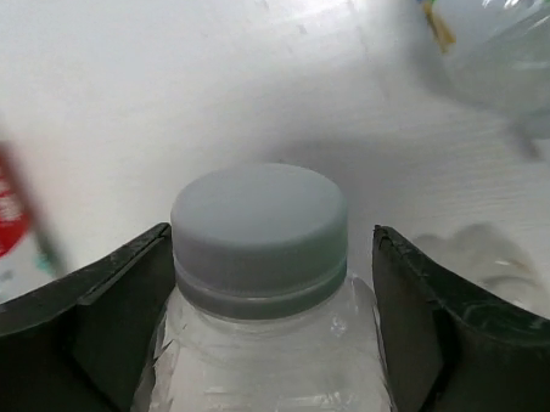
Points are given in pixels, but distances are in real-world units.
The vector from the spot at pixel <274, 169> to the spot at pixel <107, 48> has a length of 0.097 m.
Relative to the camera, the spot at pixel <3, 292> sits at a depth of 0.230 m.
In this image, the depth of the spot at pixel <146, 202> is roughly 0.249 m.
The spot at pixel <274, 169> has a depth from the camera of 0.232 m.
